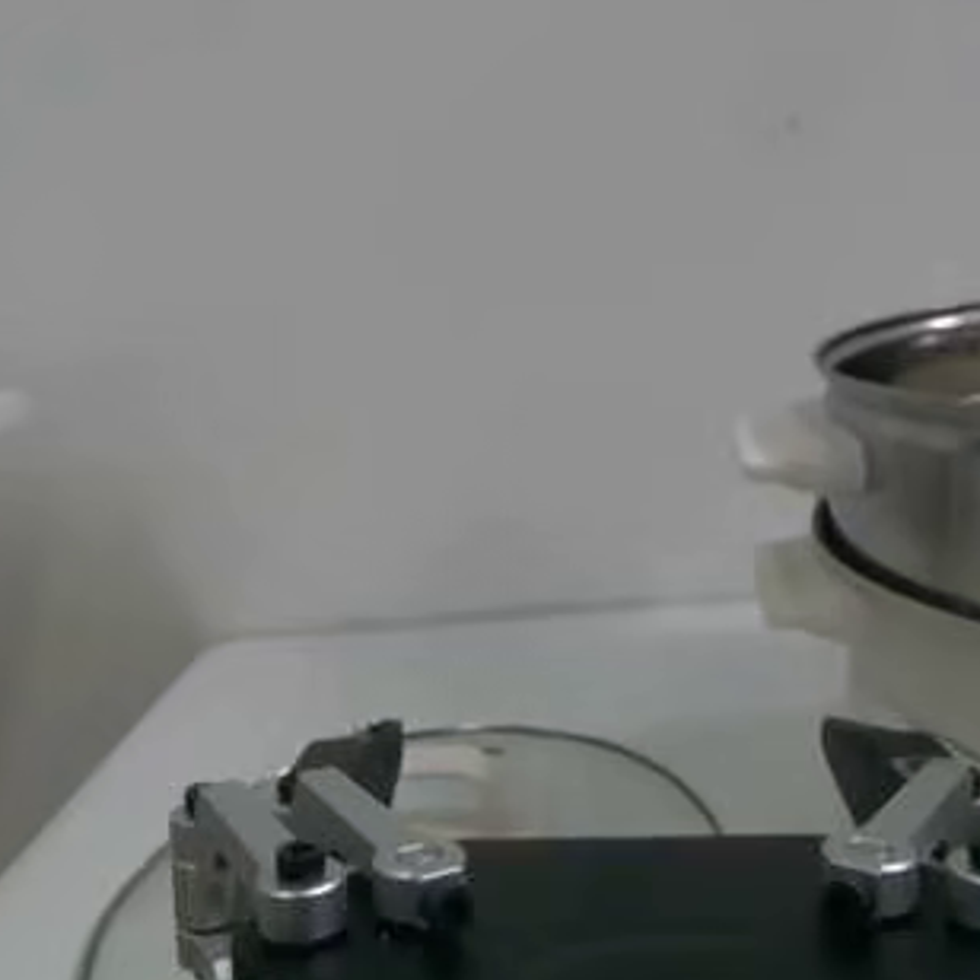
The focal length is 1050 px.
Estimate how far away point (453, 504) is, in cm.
74.3
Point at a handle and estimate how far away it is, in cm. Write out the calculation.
Location: (800, 453)
Endpoints: (736, 448), (860, 448)
Apparent size = 860 - 736 = 124 px
True size ≈ 4.9 cm
Depth = focal length · true size / apparent size = 1050 · 4.9 / 124 = 41.5 cm
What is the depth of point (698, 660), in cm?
66.9
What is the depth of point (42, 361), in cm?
71.9
